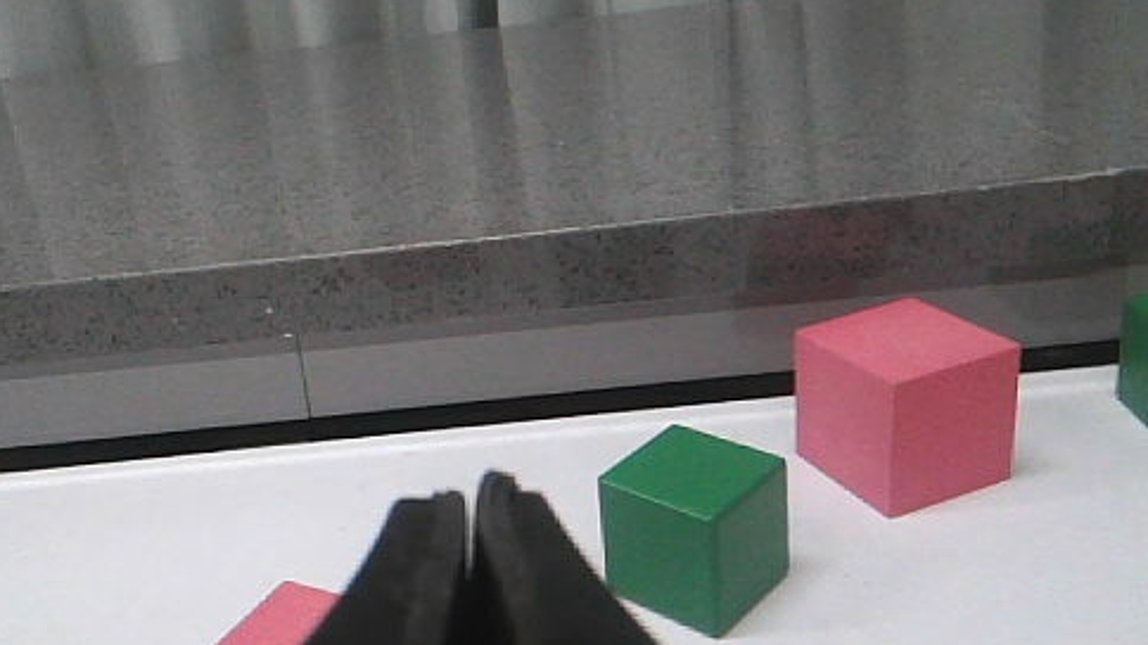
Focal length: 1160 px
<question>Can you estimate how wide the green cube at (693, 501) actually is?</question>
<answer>2.9in or so.</answer>
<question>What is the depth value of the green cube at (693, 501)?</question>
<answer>About 15.6in.</answer>
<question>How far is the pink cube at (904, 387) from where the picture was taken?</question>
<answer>It's roughly 17.3in from the lens.</answer>
